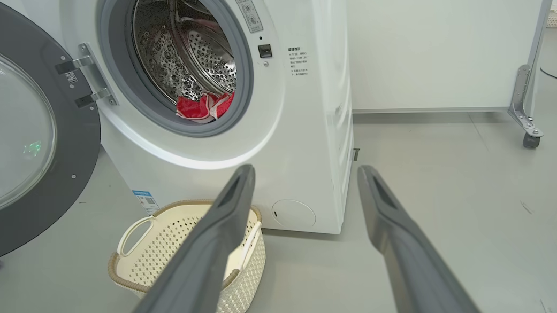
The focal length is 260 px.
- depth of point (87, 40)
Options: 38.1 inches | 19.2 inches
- 19.2 inches
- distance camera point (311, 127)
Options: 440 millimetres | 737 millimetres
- 440 millimetres
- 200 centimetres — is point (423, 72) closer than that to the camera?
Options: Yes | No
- Yes
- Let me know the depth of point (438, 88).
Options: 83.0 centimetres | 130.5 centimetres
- 83.0 centimetres
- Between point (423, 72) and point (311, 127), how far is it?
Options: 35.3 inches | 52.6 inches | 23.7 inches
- 23.7 inches
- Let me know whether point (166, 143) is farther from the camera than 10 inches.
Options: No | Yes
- Yes
